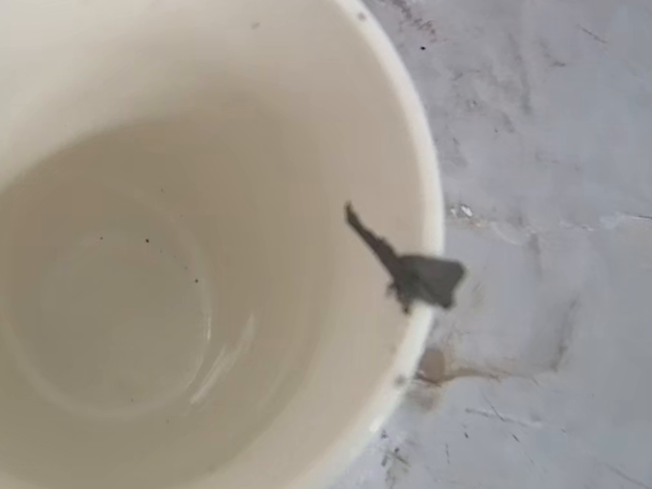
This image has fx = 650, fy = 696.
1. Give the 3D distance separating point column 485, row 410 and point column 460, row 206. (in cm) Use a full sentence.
The direct distance between point column 485, row 410 and point column 460, row 206 works out to 7.5 cm.
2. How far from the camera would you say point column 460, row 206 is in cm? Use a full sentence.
The camera sees point column 460, row 206 at a depth of 29.5 cm.
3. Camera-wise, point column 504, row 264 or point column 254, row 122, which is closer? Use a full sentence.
In the comparison between point column 504, row 264 and point column 254, row 122, the closer to the camera is point column 254, row 122.
